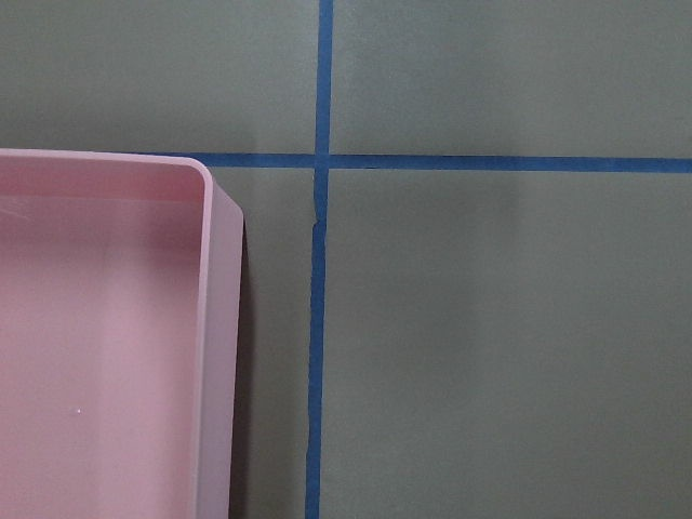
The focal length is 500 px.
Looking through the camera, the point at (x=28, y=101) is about 37.1 cm away.
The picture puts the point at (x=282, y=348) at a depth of 36.0 cm.
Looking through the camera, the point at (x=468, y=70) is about 36.0 cm away.
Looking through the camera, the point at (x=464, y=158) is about 35.9 cm away.
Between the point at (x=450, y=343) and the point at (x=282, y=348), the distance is 12.0 cm.
